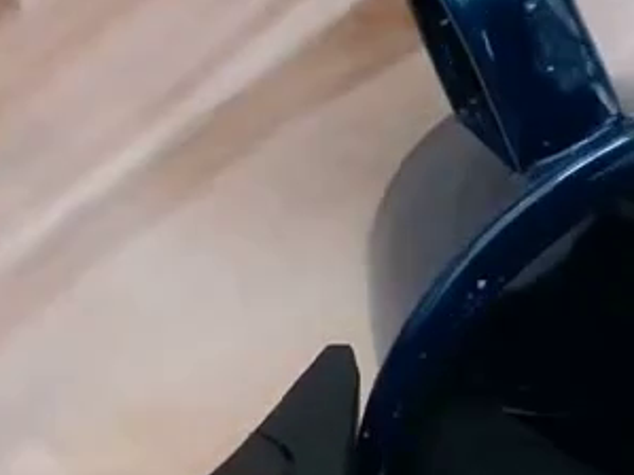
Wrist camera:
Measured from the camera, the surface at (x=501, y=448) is 7 cm away.
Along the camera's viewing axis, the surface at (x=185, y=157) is 17 cm out.
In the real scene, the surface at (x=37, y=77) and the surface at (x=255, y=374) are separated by 9 cm, point to point.
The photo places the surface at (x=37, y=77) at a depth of 17 cm.
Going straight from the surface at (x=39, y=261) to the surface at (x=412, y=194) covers 10 cm.
